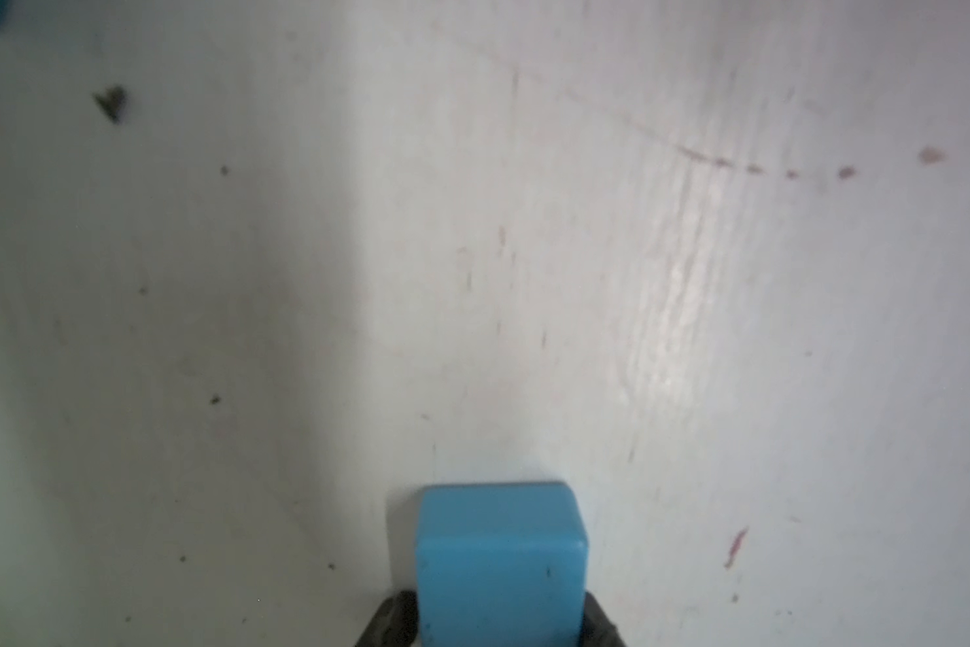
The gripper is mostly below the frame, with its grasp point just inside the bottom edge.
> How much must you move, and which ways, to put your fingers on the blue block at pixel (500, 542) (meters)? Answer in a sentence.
The fingertips need to go 0.001 m right, 0.031 m up and 0.010 m back.
